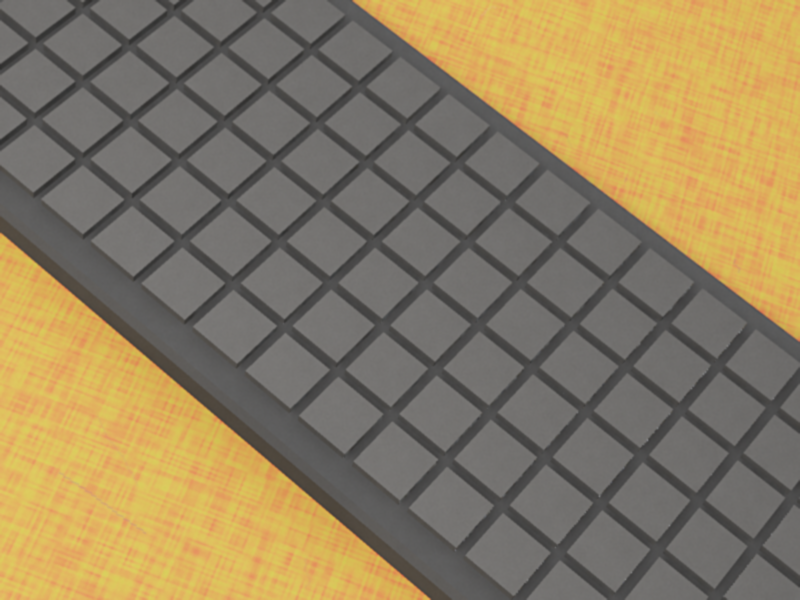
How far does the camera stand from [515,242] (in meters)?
0.48

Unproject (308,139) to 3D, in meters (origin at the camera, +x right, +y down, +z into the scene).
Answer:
(-0.026, -0.046, 0.488)

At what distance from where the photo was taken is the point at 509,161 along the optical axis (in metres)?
0.49

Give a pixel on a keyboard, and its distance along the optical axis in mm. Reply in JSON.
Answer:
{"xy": [403, 300], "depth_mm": 469}

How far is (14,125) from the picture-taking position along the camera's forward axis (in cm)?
47.5

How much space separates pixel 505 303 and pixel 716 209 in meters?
0.09

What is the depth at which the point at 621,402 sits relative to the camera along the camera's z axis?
1.512ft

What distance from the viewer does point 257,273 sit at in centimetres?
46.3

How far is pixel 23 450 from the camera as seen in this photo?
1.461 ft

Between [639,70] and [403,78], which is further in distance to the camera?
[639,70]

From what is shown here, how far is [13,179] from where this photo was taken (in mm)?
468

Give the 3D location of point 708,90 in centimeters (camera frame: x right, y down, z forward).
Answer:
(9.9, -6.7, 54.2)

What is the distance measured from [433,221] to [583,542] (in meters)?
0.10

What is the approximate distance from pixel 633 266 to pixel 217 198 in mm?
120

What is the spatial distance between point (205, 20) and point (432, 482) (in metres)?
0.16

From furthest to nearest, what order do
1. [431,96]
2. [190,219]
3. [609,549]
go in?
[431,96]
[190,219]
[609,549]

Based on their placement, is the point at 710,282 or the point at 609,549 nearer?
the point at 609,549

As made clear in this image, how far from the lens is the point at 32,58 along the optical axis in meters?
0.49
